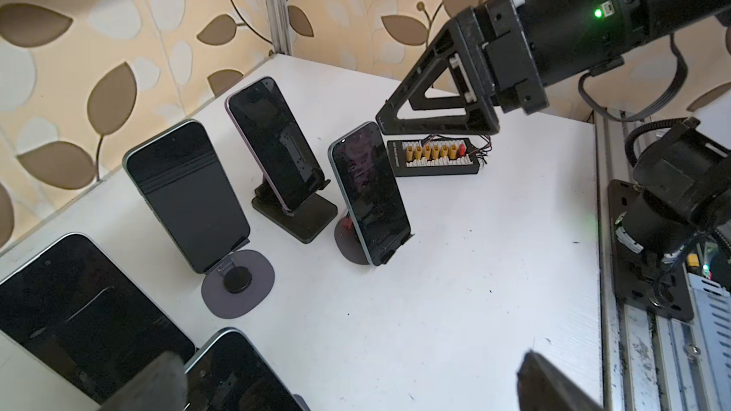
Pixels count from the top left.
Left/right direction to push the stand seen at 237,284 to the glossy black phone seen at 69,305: left.
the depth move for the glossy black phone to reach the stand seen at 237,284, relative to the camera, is farther
